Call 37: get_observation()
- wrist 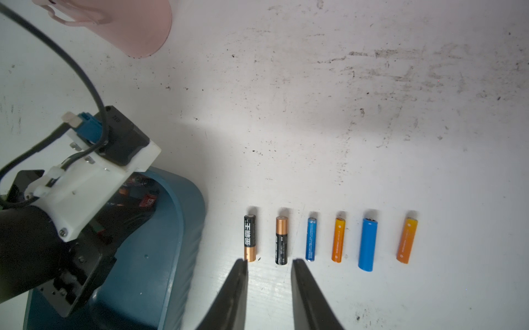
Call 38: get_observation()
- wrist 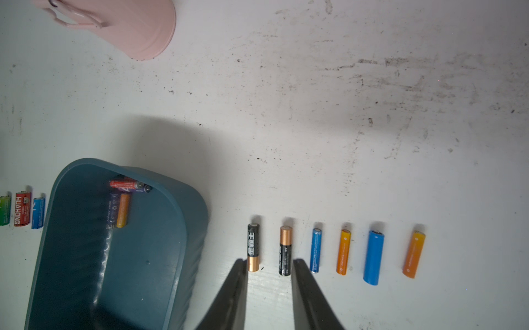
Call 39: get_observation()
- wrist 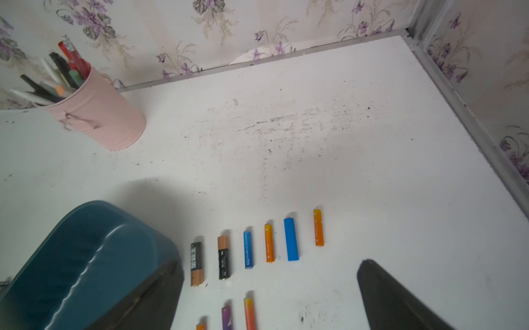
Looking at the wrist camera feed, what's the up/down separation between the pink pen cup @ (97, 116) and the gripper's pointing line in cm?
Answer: Up 1.8 cm
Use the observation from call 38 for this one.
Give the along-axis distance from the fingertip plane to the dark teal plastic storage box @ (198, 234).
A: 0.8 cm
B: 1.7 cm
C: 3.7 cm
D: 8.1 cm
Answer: D: 8.1 cm
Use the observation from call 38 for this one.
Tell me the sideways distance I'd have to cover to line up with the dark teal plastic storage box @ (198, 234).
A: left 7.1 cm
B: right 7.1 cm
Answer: A: left 7.1 cm
